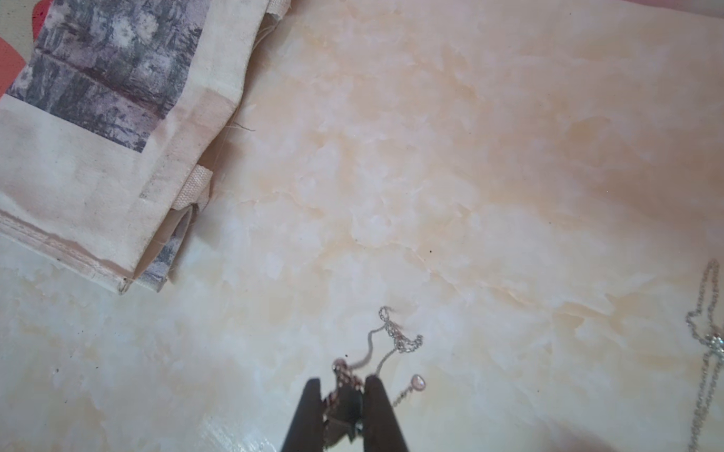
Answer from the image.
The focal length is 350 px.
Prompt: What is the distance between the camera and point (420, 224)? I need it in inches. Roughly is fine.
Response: 10 in.

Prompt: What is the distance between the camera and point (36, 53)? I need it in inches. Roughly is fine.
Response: 11 in.

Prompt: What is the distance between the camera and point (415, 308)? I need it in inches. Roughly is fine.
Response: 9 in.

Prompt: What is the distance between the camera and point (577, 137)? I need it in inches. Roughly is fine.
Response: 9 in.

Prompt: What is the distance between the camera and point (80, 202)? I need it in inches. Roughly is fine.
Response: 10 in.

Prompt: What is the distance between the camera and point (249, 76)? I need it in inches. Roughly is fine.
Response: 12 in.

